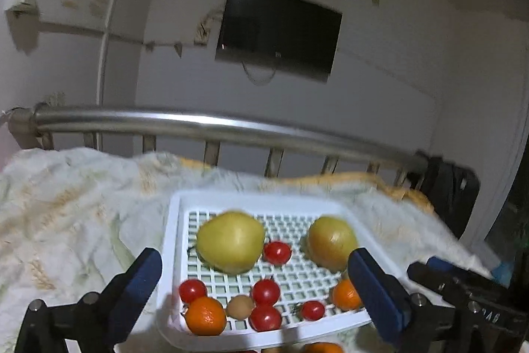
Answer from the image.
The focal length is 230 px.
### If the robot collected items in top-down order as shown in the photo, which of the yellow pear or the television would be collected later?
the yellow pear

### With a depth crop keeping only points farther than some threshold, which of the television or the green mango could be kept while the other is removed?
the television

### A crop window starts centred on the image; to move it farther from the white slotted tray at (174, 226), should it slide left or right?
right

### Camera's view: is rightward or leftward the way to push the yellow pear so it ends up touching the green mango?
rightward

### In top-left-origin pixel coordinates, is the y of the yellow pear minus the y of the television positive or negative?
positive

